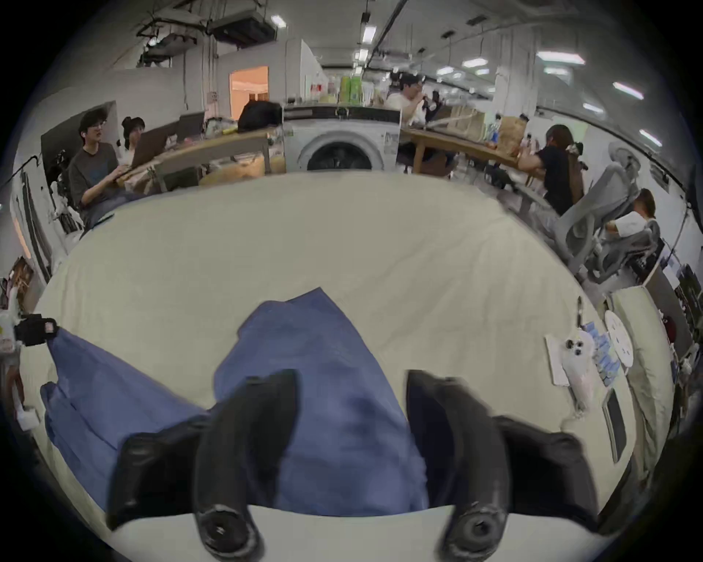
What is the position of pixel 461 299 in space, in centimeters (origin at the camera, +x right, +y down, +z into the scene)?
(16.2, 2.7, 27.8)

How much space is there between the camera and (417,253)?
351 mm

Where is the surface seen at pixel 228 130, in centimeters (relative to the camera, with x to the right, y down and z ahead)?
(-64.0, -78.4, 76.9)

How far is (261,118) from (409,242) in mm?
928

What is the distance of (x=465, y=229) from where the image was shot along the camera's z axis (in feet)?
1.437

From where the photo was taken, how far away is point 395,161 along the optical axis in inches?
39.68

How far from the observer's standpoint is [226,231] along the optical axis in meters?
0.389

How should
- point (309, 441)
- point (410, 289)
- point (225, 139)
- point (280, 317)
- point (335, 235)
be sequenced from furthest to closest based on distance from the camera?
point (225, 139) > point (335, 235) > point (410, 289) > point (280, 317) > point (309, 441)

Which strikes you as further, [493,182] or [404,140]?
[493,182]

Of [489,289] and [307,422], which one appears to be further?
[489,289]

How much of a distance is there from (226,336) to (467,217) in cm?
58.9

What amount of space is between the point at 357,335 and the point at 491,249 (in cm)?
36.1

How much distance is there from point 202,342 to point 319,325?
0.153 m

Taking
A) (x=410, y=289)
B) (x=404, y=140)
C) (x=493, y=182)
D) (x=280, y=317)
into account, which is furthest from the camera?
(x=493, y=182)

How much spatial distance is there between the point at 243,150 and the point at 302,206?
2.441 ft

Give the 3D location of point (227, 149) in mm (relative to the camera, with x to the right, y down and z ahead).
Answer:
(-606, -645, 772)

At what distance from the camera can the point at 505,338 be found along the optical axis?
0.231 m

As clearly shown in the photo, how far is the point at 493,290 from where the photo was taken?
295mm

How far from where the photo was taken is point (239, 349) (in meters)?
0.191

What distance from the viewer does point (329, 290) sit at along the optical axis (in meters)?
0.280

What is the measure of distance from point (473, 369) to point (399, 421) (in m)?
0.110

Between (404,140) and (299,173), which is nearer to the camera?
(299,173)

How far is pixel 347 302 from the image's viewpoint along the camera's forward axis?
10.53 inches
